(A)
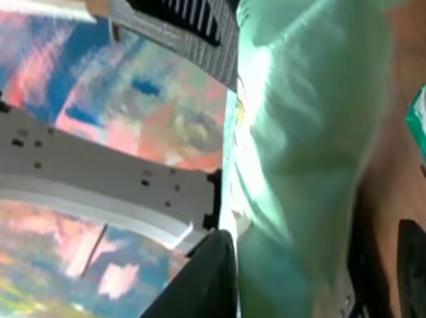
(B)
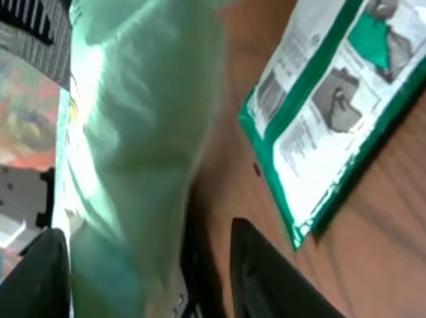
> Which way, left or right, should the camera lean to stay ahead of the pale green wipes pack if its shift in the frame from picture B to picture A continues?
Right.
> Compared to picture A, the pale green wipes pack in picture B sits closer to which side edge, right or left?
Left.
